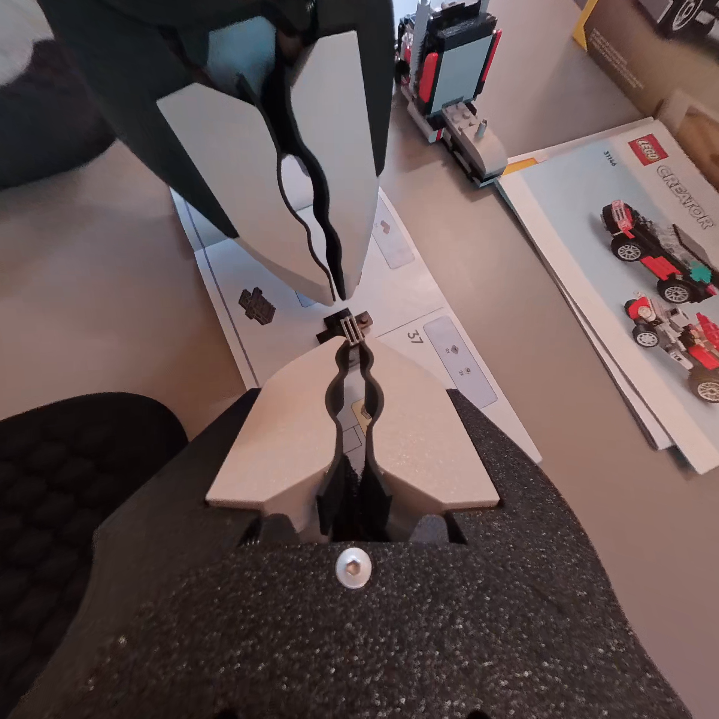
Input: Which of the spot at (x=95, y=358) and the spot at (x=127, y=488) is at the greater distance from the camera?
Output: the spot at (x=95, y=358)
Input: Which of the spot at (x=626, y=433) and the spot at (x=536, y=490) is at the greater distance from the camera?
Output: the spot at (x=626, y=433)
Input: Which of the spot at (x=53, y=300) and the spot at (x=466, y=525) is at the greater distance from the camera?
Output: the spot at (x=53, y=300)
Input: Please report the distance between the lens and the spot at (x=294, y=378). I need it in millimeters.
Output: 99 mm
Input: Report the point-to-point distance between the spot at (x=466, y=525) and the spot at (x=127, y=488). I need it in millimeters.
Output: 150 mm
